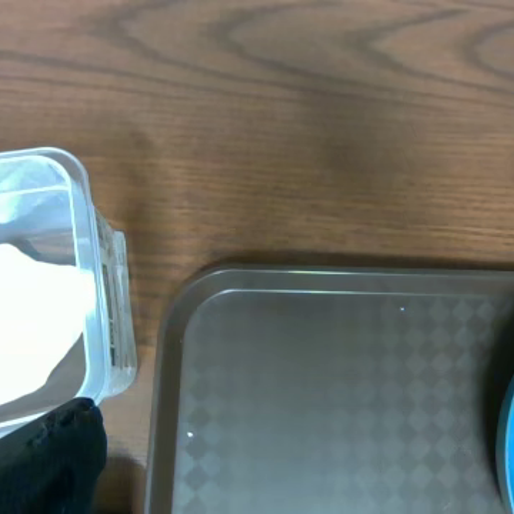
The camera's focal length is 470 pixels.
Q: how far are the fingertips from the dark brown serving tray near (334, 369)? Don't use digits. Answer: twenty-two centimetres
